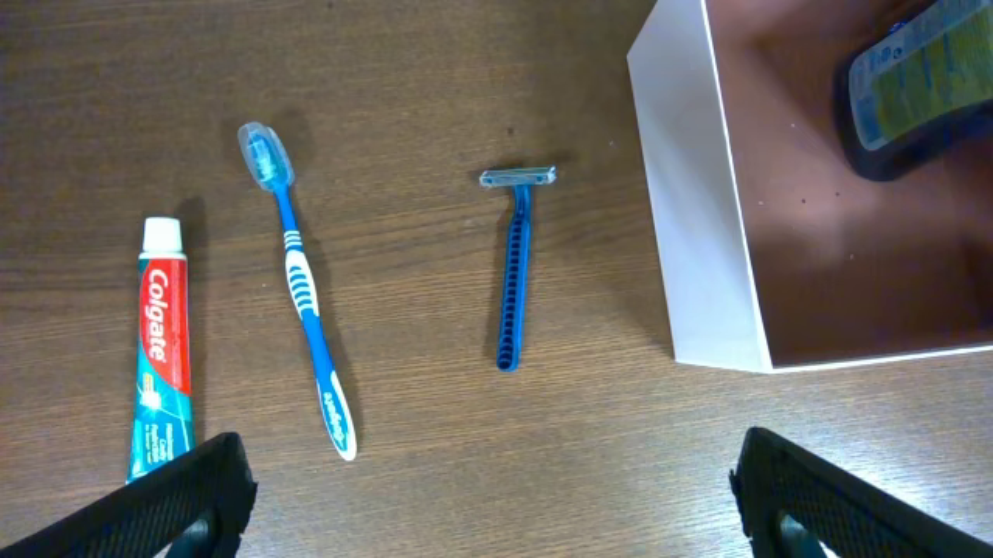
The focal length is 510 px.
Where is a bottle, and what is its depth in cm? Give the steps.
Location: (911, 84)
Edge pixels: (893, 30), (950, 144)
Span in the image = √((950 − 893)² + (144 − 30)²) = 127 px
True span ≈ 6.7 cm
Depth = focal length × true span / span in the image = 510 × 6.7 / 127 = 26.9 cm
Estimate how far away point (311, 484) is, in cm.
27.1
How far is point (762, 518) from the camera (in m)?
0.09
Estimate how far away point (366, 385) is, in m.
0.28
